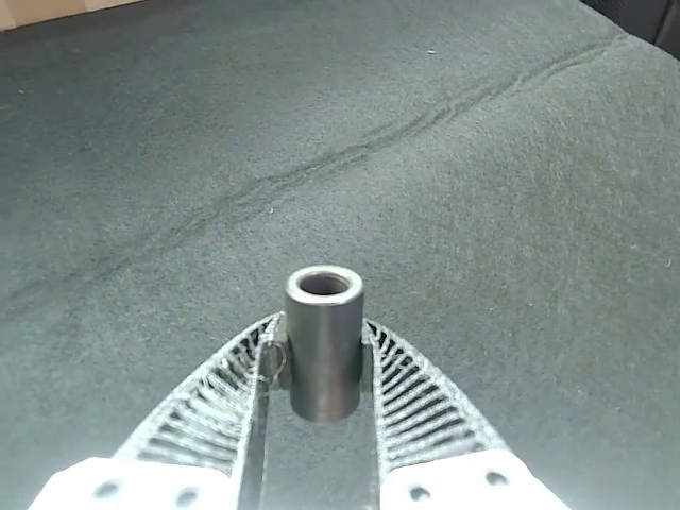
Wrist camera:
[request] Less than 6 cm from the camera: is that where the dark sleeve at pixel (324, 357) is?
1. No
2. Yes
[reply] 1
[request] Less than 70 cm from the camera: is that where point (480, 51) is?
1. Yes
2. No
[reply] 1
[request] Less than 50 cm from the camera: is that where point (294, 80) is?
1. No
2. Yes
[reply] 2
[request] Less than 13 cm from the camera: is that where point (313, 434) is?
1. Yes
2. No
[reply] 2
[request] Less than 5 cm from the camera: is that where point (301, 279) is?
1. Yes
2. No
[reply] 2
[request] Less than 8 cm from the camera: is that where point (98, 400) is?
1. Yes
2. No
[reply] 2
